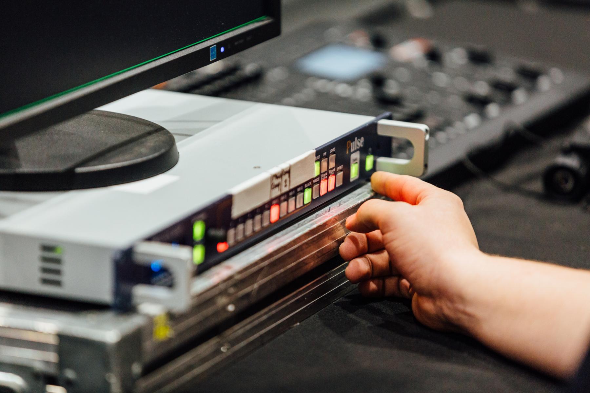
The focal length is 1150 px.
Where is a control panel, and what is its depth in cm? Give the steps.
Pixel: (278, 196)
Edges: (157, 267), (426, 135)
Apparent size = √((426 − 157)² + (267 − 135)²) = 300 px
Actual size ≈ 23.0 cm
Distance from the camera = focal length × actual size ÷ apparent size = 1150 × 23.0 ÷ 300 = 88.2 cm
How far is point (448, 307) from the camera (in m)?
0.87
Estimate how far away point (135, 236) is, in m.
0.77
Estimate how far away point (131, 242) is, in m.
0.76
